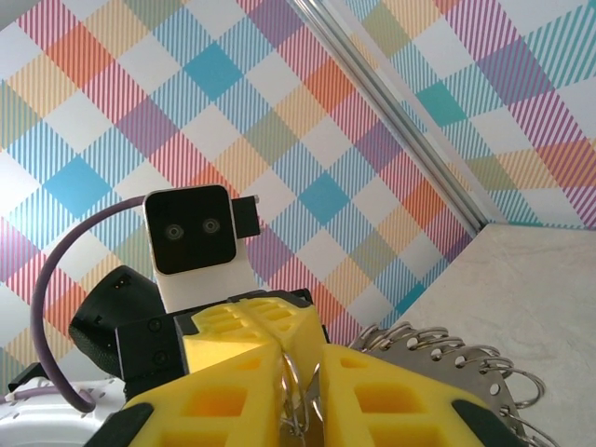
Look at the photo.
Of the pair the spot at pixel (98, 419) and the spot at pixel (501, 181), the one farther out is the spot at pixel (501, 181).
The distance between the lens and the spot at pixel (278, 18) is 76.4 cm.
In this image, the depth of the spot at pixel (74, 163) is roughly 69.1 cm.
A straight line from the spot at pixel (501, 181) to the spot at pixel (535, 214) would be 9.3 cm long.
